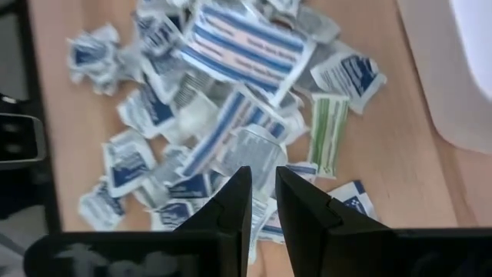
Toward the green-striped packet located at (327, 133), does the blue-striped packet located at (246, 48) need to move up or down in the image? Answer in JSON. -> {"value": "down"}
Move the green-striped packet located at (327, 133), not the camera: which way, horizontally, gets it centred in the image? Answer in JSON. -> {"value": "left"}
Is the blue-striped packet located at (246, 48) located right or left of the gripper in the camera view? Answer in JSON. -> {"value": "left"}
